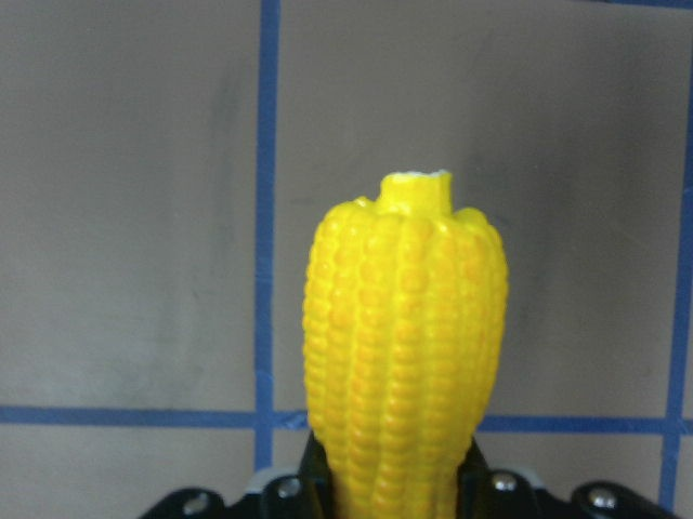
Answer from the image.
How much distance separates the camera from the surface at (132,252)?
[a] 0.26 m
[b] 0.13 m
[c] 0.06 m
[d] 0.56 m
a
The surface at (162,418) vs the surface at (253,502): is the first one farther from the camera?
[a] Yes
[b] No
a
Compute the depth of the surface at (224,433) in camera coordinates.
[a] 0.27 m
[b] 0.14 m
a
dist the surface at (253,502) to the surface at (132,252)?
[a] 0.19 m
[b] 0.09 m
a
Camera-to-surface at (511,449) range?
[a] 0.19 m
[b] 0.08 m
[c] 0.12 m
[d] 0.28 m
d
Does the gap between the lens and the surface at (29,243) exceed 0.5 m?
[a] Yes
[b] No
b
